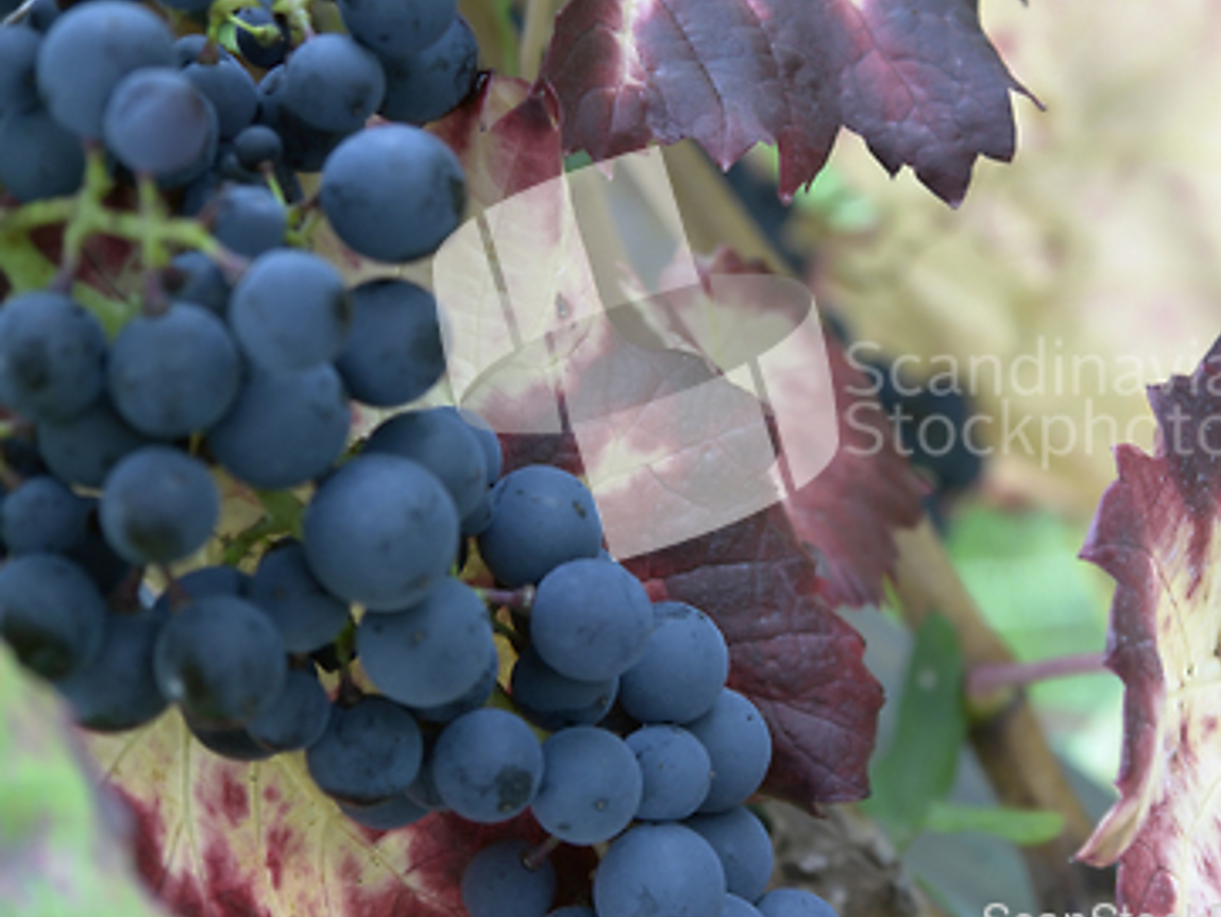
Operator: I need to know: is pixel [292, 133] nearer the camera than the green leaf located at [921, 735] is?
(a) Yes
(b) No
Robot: a
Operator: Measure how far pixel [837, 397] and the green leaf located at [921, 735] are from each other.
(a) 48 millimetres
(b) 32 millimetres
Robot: a
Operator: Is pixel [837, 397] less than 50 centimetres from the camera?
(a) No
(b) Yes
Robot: b
